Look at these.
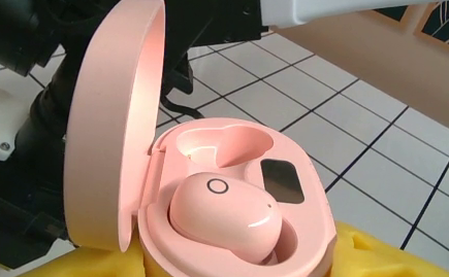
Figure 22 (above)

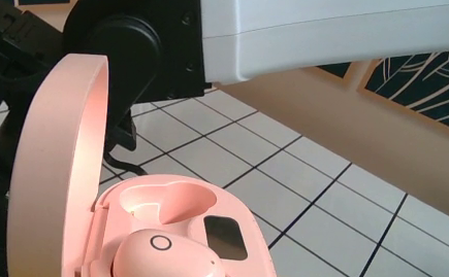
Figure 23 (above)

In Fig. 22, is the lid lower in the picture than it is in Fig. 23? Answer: no
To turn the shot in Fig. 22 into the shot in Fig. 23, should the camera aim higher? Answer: yes
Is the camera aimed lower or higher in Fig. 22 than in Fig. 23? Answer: lower
